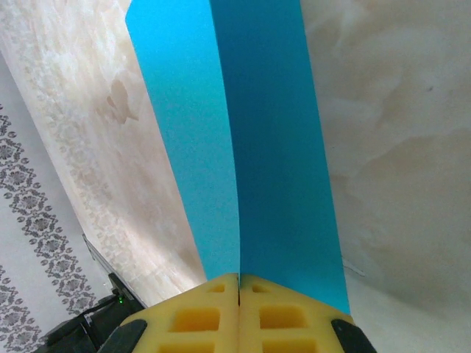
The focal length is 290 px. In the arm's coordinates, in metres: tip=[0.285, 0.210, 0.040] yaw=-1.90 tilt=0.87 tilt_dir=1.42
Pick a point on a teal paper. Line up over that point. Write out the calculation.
Teal paper: at (224, 62)
Going straight down, the gripper lands at: (296, 244)
Offset right in the picture ≈ -0.016 m
Offset up in the picture ≈ 0.065 m
Picture right, in the arm's axes = (cos(yaw), sin(yaw)) = (cos(-1.90), sin(-1.90)) = (-0.323, -0.946)
Picture up, in the arm's axes = (-sin(yaw), cos(yaw)) = (0.946, -0.323)
Move = offset right * picture right + offset up * picture up = -0.016 * (-0.323, -0.946) + 0.065 * (0.946, -0.323) = (0.067, -0.006) m
Goal = tip + move = (0.285, 0.210) + (0.067, -0.006) = (0.352, 0.204) m
Distance to move = sqrt(0.067^2 + (-0.006)^2) = 0.067 m
Lined up already (within 0.02 m)? 0.067 >= 0.02, so no
